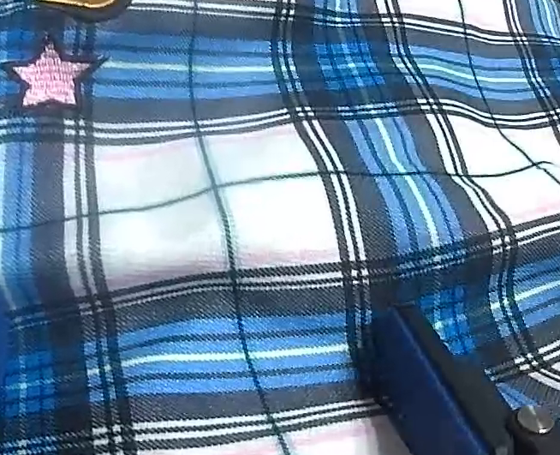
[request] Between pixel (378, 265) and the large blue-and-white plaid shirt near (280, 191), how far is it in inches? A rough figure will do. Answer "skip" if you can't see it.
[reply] Roughly 1 inch
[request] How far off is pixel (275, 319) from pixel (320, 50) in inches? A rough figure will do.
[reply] Roughly 3 inches
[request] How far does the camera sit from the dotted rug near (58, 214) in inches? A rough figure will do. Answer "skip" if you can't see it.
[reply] skip
